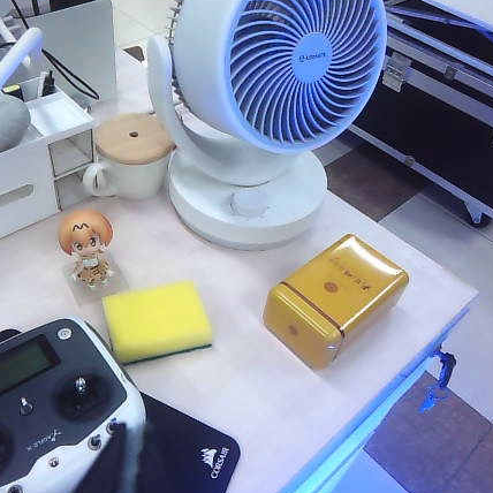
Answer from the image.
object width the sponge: 10 centimeters
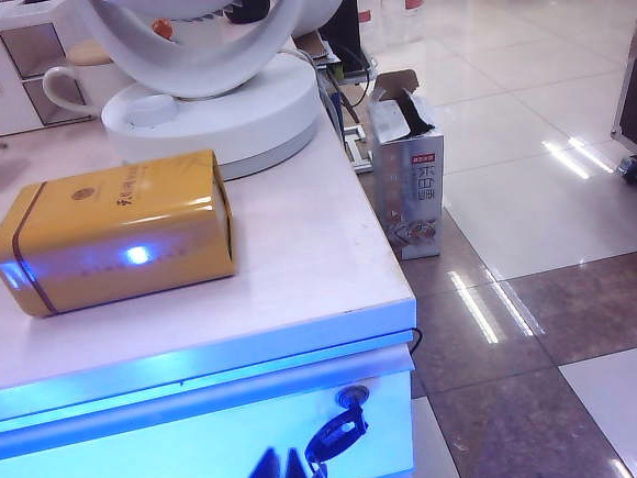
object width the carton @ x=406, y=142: 18 centimeters
